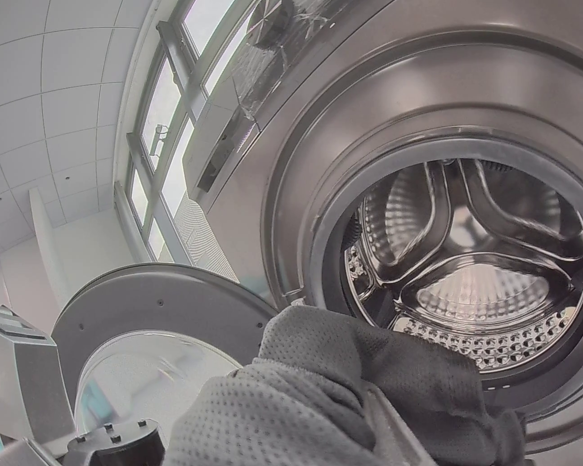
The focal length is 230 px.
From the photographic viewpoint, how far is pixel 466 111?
12.4 cm

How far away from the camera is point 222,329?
28.2 centimetres

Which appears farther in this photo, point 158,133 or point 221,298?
point 158,133

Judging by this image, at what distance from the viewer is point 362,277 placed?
21.34 inches

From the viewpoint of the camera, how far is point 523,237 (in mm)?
290

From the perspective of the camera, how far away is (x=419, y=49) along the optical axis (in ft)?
0.414

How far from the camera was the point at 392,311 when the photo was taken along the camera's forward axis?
1.607 ft

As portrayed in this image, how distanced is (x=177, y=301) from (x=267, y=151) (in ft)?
0.691

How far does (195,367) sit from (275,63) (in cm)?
33.3

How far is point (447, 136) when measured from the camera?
0.444 feet

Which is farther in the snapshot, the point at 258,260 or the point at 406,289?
the point at 406,289

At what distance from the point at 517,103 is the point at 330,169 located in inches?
6.36

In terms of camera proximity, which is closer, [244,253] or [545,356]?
[545,356]

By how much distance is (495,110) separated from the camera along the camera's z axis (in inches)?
4.33

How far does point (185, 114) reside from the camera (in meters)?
1.785

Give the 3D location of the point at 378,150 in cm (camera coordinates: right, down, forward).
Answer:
(6.8, -6.8, 17.6)

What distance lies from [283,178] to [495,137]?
0.201 m

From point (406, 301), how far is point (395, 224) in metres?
0.198

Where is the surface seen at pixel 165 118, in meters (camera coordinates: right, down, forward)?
(-1.215, -1.075, 2.045)

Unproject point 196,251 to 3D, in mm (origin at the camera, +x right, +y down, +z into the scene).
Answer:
(-955, 167, 2316)

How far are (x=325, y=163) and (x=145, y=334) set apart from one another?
299 millimetres

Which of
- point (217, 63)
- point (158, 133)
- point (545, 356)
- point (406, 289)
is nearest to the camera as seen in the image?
point (545, 356)

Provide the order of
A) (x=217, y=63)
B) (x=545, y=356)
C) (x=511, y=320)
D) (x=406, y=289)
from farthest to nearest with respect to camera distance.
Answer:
(x=217, y=63) > (x=406, y=289) > (x=511, y=320) > (x=545, y=356)
